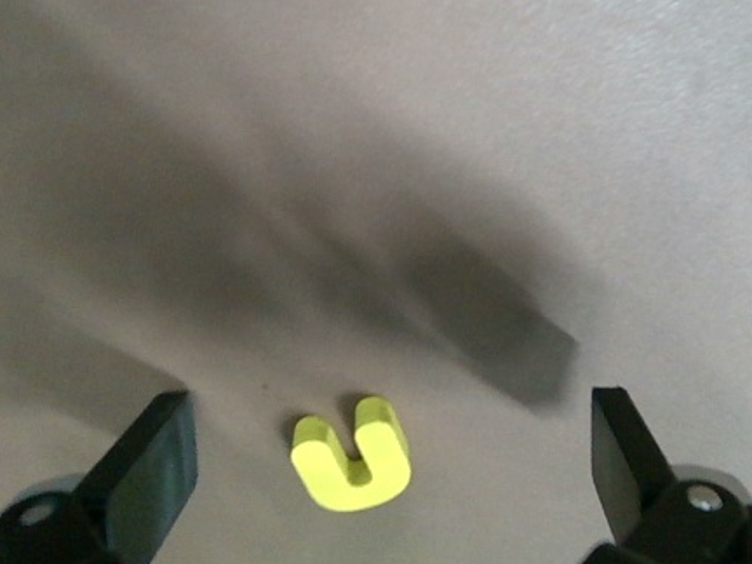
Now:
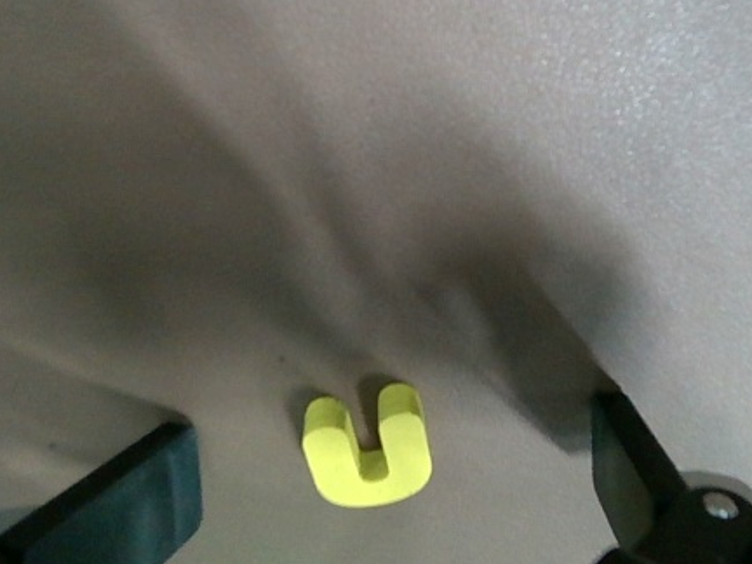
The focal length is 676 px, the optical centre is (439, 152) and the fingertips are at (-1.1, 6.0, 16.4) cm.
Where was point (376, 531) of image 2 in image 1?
[365, 532]
